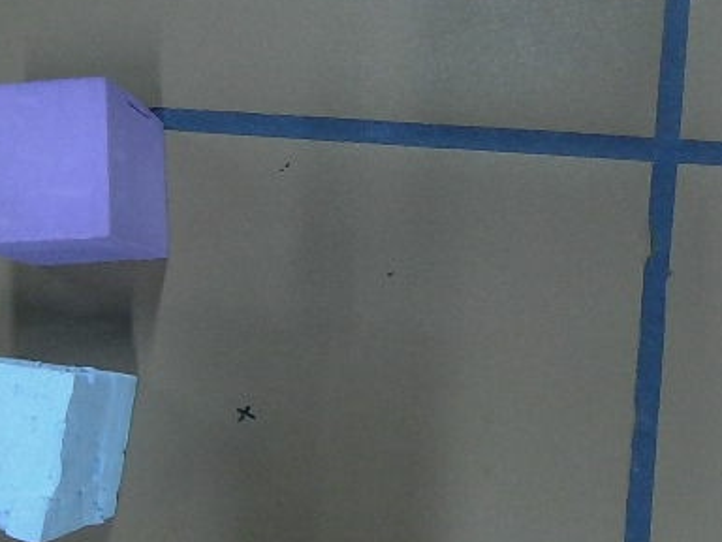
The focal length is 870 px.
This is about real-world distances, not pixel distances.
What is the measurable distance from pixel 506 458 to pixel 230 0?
22.9 cm

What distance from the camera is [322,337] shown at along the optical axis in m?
0.367

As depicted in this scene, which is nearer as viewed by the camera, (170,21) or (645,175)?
(645,175)

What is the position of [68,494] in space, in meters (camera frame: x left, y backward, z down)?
(0.109, -0.327, 0.083)

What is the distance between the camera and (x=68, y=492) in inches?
12.86

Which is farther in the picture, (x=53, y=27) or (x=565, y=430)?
(x=53, y=27)

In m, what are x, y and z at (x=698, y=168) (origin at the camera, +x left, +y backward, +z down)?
(-0.139, -0.355, -0.042)

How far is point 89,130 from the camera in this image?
1.068 ft

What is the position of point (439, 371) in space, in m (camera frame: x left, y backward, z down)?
(-0.033, -0.359, 0.042)

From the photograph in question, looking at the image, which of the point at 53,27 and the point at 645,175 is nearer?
the point at 645,175

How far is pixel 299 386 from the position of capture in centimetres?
36.6

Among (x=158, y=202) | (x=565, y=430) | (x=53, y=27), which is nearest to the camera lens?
(x=565, y=430)

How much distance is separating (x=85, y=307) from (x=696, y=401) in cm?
26.0

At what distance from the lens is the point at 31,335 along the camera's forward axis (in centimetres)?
38.4

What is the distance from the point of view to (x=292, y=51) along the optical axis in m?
0.382

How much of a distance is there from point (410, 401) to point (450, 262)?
61mm

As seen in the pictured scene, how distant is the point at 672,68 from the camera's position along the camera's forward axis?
360 millimetres

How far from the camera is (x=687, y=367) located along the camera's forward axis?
347 millimetres

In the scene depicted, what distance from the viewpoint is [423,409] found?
35.8 centimetres

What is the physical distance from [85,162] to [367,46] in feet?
0.425

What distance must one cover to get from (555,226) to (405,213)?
0.207ft

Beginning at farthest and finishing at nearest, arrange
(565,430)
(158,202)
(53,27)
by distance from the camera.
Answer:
1. (53,27)
2. (158,202)
3. (565,430)

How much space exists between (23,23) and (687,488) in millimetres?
348
